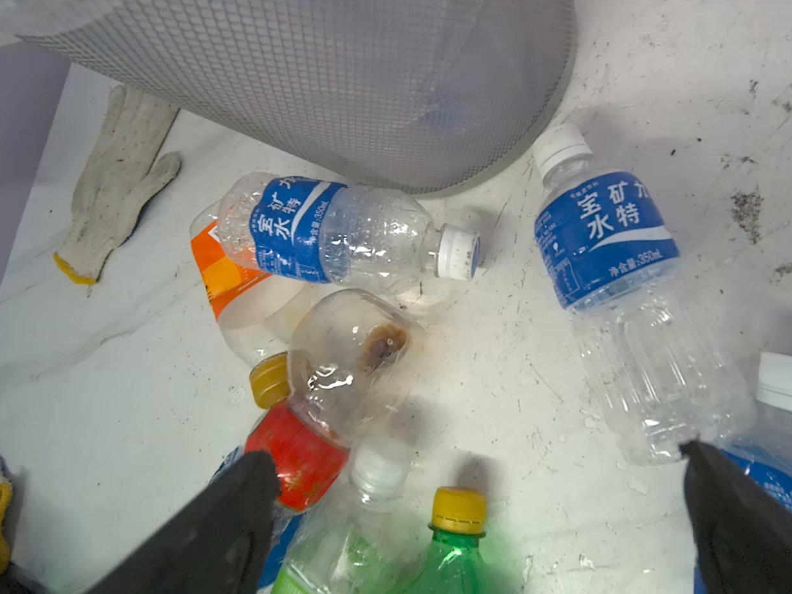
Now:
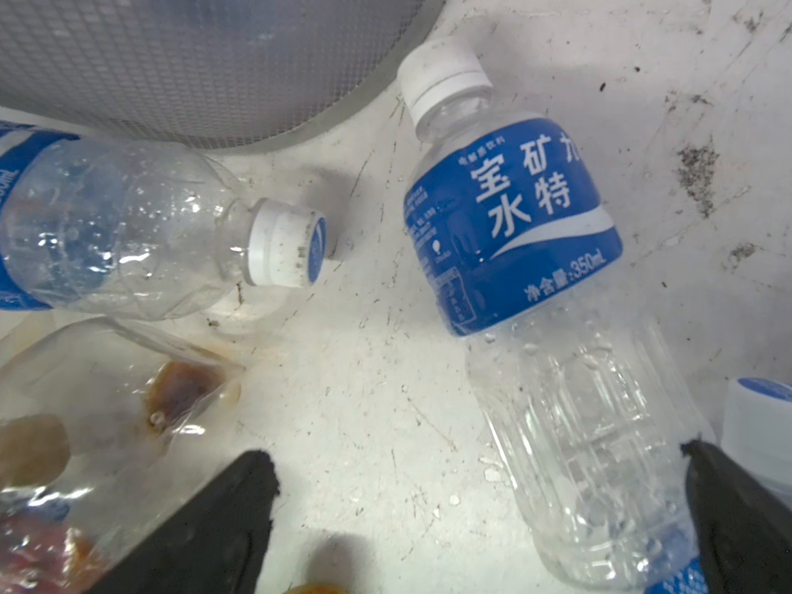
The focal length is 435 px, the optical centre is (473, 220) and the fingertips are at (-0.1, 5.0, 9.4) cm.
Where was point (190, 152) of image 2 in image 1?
[406, 196]
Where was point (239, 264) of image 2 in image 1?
[432, 262]
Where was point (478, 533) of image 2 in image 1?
[579, 465]
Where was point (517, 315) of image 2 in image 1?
[605, 286]
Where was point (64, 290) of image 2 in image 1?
[342, 268]
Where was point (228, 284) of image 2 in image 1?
[421, 276]
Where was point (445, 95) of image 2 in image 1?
[561, 159]
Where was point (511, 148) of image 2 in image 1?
[602, 188]
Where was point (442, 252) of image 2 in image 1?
[559, 249]
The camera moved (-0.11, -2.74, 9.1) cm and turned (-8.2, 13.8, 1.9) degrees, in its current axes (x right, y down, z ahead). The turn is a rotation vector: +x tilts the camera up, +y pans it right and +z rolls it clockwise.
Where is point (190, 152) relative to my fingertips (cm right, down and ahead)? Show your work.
Match in image 1: (406, 196)
Lens distortion: small
Corrected for the turn = (406, 196) rotated by (8.2, -13.8, -1.9) degrees = (288, 133)
Shift in x = 288 - 190 = 98 px
Pixels from centre = 288 - 473 = -185 px
Depth = (focal length * move right - pixels from centre * move ahead) / shift = (435 * (-0.11) - (-185) * 9.1) / 98 = (-47.85 - (-1683.5)) / 98 = 1635.65 / 98 = 16.7 cm
Right of the camera: about -10.9 cm
Down from the camera: about -2.4 cm
Offset = (right, down, depth) - fingertips = (-10.9, -2.4, 16.7) - (-0.1, 5.0, 9.4) = (-10.8, -7.4, 7.3) cm
Would closing now pinch that exact spot? no
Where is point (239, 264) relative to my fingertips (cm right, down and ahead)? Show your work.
Match in image 1: (432, 262)
Lens distortion: small
Corrected for the turn = (432, 262) rotated by (8.2, -13.8, -1.9) degrees = (322, 203)
Shift in x = 322 - 239 = 83 px
Pixels from centre = 322 - 473 = -151 px
Depth = (focal length * move right - pixels from centre * move ahead) / shift = (435 * (-0.11) - (-151) * 9.1) / 83 = (-47.85 - (-1374.1)) / 83 = 1326.25 / 83 = 16.0 cm
Right of the camera = (x - centre x) * depth / focal length = (239 - 473) * 16.0 / 435 = -8.6 cm
Down from the camera = (y - centre y) * depth / focal length = (264 - 220) * 16.0 / 435 = 1.6 cm
Offset = (right, down, depth) - fingertips = (-8.6, 1.6, 16.0) - (-0.1, 5.0, 9.4) = (-8.5, -3.4, 6.6) cm
Would closing now pinch that exact spot? no
